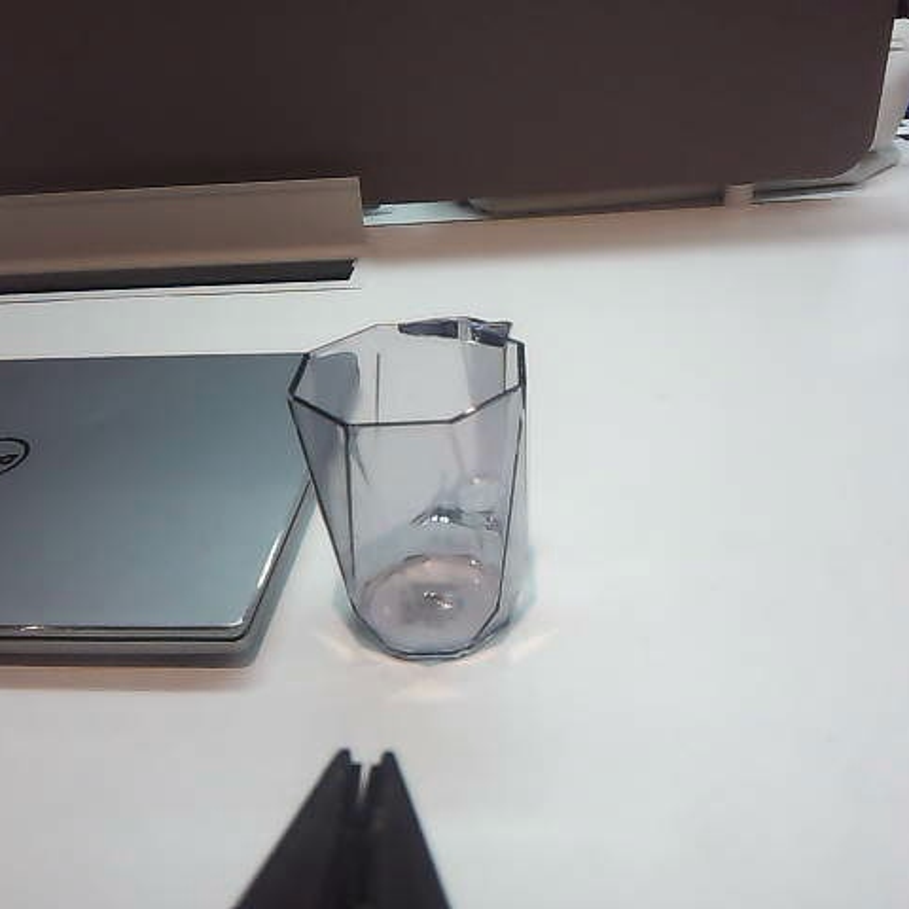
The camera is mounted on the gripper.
The sideways correction needed to align the end effector with the closed laptop at (61,497) is 0.169 meters left.
The gripper's remaining advance to be level with the closed laptop at (61,497) is 0.253 meters.
